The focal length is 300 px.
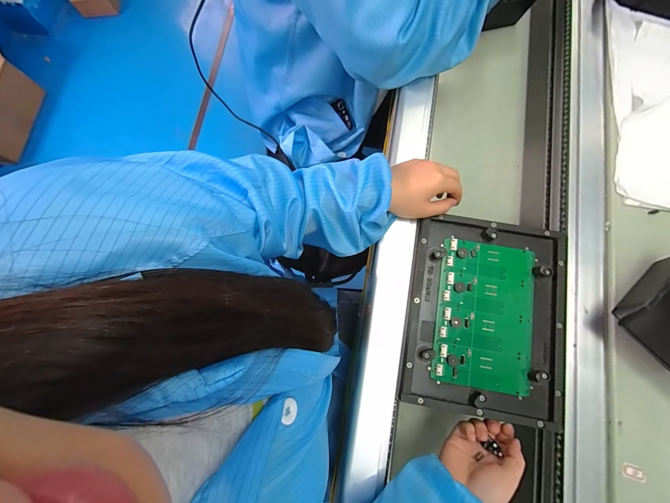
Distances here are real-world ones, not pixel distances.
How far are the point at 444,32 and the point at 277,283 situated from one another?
0.412m

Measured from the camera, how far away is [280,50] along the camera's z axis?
55.3 cm

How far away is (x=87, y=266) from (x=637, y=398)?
56.0 cm

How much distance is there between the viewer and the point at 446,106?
0.570m

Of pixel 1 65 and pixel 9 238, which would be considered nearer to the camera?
pixel 9 238

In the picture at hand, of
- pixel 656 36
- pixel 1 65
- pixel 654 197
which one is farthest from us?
pixel 1 65

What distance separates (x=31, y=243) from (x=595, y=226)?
1.839ft

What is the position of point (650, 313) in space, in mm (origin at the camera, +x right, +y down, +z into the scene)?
(383, 76, 358)

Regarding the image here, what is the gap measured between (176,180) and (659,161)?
1.964ft

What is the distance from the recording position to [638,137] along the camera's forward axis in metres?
0.414

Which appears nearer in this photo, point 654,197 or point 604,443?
point 604,443

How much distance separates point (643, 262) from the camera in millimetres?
384

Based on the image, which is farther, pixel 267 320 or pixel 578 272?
pixel 578 272

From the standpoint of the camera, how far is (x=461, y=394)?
0.366 meters

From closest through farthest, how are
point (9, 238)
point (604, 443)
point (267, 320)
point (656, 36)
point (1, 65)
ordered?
point (9, 238) < point (267, 320) < point (604, 443) < point (656, 36) < point (1, 65)

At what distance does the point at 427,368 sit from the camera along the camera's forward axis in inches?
14.68

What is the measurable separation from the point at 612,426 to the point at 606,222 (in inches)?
9.97

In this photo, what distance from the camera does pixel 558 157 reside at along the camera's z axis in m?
0.440

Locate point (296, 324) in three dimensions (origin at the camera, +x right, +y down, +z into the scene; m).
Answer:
(-0.033, 0.062, 0.249)

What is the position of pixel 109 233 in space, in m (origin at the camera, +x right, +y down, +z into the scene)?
(-0.126, -0.010, 0.165)

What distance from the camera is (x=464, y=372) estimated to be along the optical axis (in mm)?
369

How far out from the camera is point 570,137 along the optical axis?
430 millimetres

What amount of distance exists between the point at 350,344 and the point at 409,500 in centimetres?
25.1
